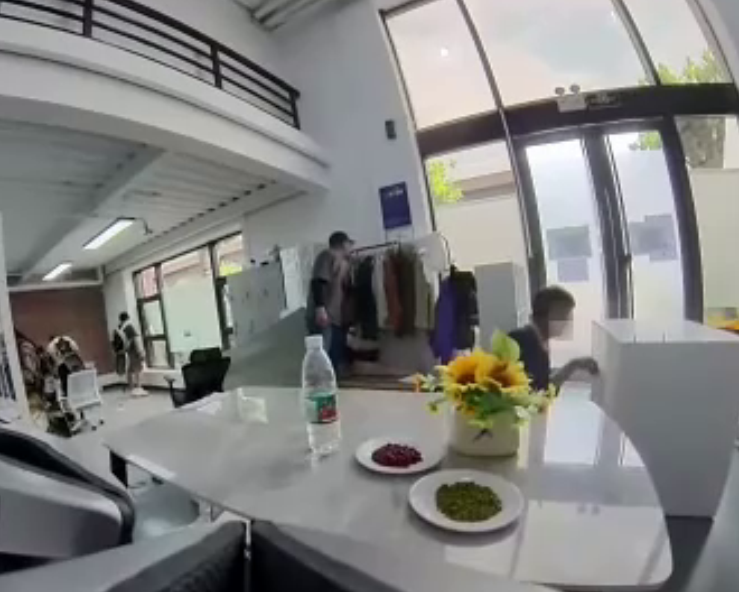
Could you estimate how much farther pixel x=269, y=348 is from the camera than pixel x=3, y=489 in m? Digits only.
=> 3.57
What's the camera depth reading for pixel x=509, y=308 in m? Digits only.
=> 2.21
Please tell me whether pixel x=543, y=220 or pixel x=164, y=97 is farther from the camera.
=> pixel x=543, y=220
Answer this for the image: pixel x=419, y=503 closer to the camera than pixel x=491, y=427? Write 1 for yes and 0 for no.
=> 1
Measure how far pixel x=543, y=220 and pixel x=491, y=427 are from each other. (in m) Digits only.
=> 3.49
